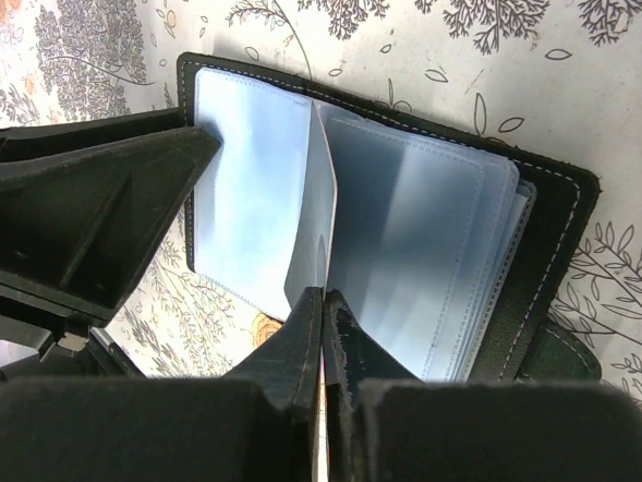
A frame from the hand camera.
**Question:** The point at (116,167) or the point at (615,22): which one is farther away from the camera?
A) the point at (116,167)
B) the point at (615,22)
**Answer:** A)

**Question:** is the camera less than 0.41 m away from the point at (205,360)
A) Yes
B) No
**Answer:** A)

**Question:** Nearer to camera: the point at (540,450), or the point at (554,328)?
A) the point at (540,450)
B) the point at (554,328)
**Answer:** A)

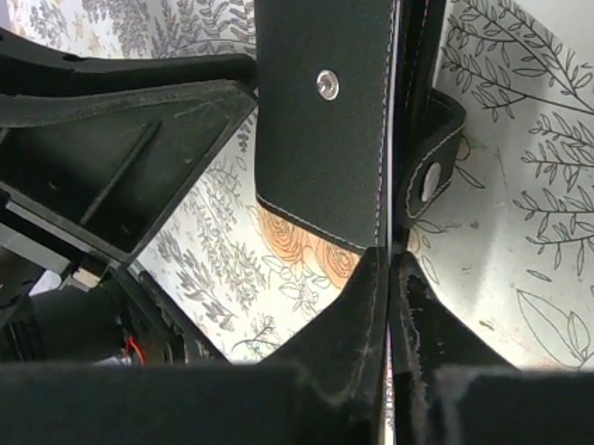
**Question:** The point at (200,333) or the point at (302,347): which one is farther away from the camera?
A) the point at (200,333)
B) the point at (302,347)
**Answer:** A)

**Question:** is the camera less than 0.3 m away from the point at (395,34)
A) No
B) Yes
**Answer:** B)

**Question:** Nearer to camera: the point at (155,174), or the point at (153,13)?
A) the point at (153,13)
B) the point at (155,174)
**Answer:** B)

